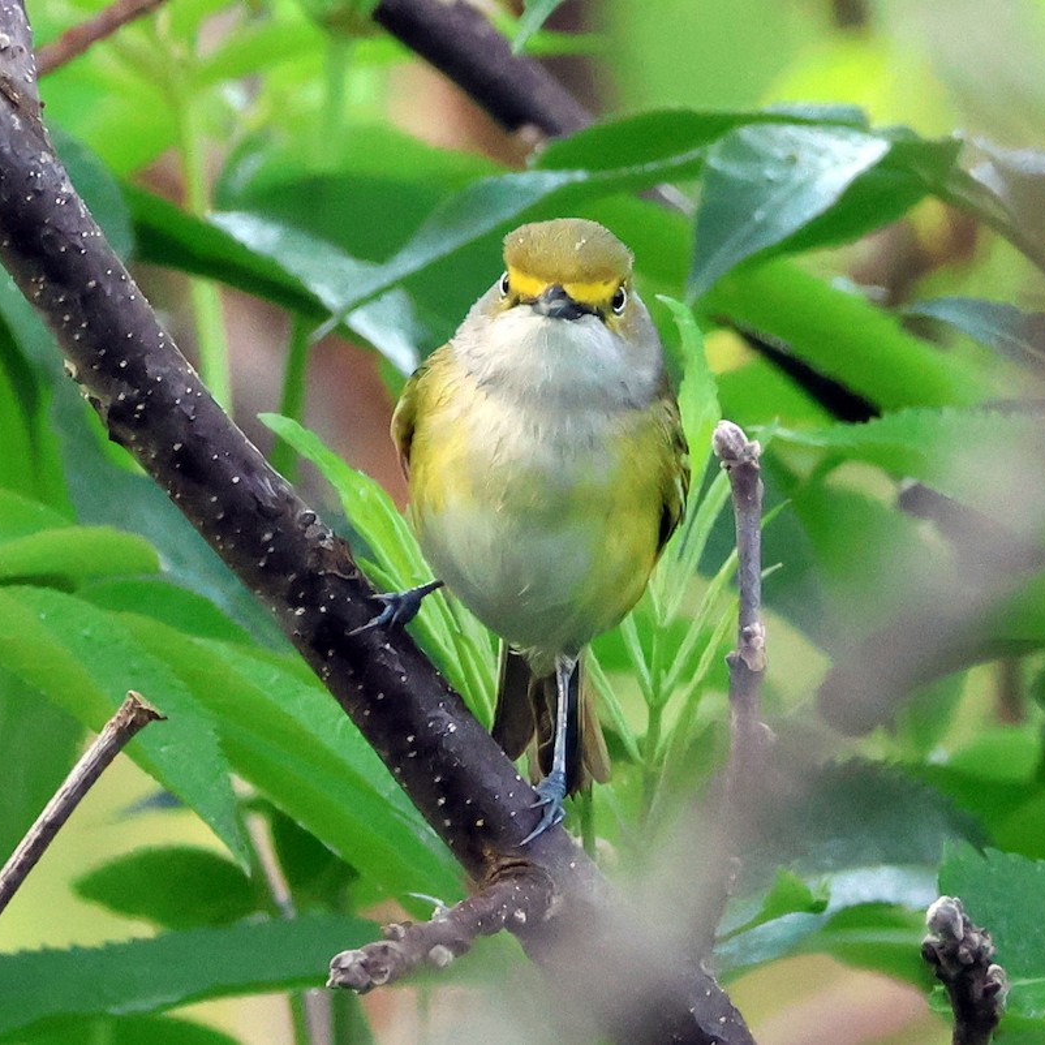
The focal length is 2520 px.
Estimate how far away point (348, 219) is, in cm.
45.2
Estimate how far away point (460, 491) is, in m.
0.426
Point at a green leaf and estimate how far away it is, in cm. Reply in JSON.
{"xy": [78, 675], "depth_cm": 33.1}
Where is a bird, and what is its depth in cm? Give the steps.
Location: (543, 481)
Endpoints: (534, 837), (553, 223)
Apparent span = sqrt((553 - 534)**2 + (837 - 223)**2) = 614 px
True span ~ 10.4 cm
Depth = focal length * true span / apparent span = 2520 * 10.4 / 614 = 42.7 cm
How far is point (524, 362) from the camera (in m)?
0.431
